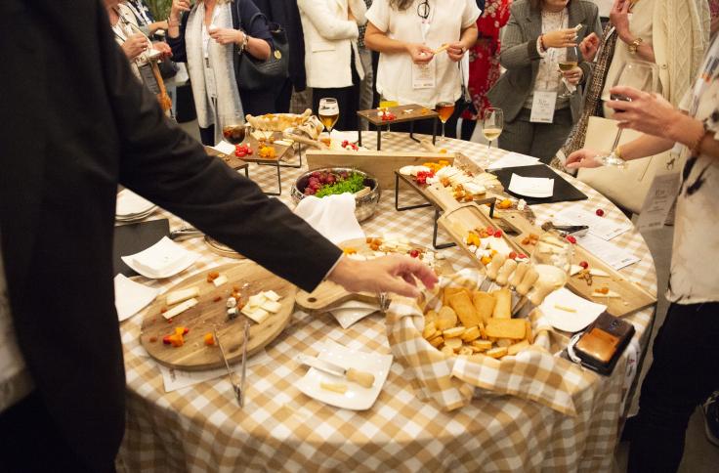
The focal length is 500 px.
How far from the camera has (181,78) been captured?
5.61m

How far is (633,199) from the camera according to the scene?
7.08 feet

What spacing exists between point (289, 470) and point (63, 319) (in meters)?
0.54

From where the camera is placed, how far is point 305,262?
110 centimetres

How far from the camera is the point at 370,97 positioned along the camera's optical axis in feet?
15.9

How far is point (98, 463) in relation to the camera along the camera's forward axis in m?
1.04

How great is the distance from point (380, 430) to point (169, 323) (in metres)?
0.63

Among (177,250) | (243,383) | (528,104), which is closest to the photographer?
(243,383)

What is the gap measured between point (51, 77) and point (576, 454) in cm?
138

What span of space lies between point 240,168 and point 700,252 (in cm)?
162

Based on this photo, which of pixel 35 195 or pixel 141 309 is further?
pixel 141 309

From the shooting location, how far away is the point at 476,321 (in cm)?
127

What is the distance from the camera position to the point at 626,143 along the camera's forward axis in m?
1.90

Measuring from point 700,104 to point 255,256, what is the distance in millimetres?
1211

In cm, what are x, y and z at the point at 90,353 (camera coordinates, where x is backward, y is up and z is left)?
(-93, -22, 50)

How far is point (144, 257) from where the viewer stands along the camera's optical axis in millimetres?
1604

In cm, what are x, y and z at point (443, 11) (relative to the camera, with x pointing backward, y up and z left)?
(-310, 139, -51)

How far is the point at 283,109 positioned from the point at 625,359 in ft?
12.7

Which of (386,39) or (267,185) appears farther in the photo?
(386,39)

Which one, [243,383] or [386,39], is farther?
[386,39]

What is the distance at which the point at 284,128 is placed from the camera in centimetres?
265

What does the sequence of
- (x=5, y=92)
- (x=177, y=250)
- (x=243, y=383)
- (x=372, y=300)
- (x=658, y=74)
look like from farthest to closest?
(x=658, y=74) → (x=177, y=250) → (x=372, y=300) → (x=243, y=383) → (x=5, y=92)

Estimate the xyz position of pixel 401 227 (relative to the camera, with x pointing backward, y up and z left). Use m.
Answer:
(-1.92, 0.04, -0.16)
